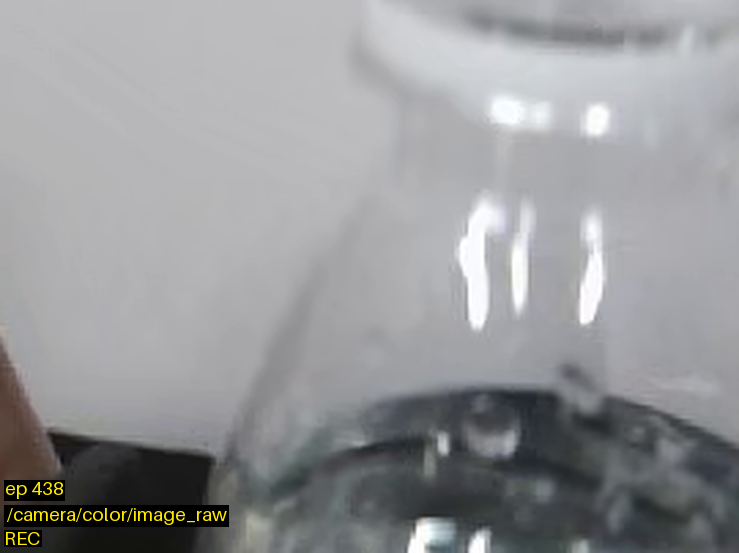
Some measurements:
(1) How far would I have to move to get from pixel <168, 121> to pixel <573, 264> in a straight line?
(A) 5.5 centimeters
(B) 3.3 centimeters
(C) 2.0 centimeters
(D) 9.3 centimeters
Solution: (D)
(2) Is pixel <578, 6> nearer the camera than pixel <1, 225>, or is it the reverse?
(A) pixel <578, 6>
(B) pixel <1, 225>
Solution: (A)
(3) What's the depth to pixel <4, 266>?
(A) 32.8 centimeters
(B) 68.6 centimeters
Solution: (A)
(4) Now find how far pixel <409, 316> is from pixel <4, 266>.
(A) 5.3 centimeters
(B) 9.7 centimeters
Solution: (B)
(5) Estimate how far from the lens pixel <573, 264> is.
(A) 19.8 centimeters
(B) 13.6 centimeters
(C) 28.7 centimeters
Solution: (C)
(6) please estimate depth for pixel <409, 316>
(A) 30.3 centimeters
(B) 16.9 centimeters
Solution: (A)
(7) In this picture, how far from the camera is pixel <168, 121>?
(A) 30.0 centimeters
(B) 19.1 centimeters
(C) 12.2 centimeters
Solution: (A)
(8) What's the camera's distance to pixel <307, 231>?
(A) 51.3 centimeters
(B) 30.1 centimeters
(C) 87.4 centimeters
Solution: (B)
